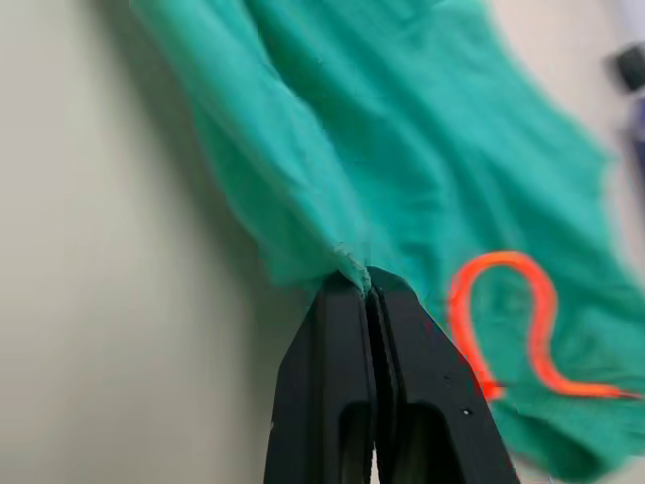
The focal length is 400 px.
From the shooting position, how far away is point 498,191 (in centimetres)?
18.7

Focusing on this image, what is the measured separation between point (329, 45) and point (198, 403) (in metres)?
0.127

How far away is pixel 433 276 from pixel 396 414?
99mm

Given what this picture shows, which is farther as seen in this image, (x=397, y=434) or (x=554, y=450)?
(x=554, y=450)

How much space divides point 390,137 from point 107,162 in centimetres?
9.9

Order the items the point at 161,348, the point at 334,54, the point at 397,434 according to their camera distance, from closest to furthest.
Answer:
the point at 397,434, the point at 161,348, the point at 334,54

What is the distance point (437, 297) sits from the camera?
15.2cm

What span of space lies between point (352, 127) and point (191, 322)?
0.289 feet

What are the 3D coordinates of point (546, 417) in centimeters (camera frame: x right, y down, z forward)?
(9.1, 7.1, 15.9)

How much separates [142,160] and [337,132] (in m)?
0.067

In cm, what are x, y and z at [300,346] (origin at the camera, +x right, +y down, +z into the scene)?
(-0.3, 1.8, 6.8)

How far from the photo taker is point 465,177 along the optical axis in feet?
0.581

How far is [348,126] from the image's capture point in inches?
5.77

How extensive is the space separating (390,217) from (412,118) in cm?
4.7

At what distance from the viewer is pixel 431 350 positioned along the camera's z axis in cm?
6.7

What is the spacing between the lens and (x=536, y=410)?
0.521ft

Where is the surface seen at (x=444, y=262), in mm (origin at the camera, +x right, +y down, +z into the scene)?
(50, 8, 157)

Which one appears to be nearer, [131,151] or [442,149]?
[131,151]

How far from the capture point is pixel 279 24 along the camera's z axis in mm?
138

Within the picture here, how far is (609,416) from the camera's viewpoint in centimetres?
17.5

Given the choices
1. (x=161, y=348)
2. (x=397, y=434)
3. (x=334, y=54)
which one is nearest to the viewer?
(x=397, y=434)

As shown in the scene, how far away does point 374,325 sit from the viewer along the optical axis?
0.075 metres

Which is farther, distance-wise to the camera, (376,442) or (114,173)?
(114,173)
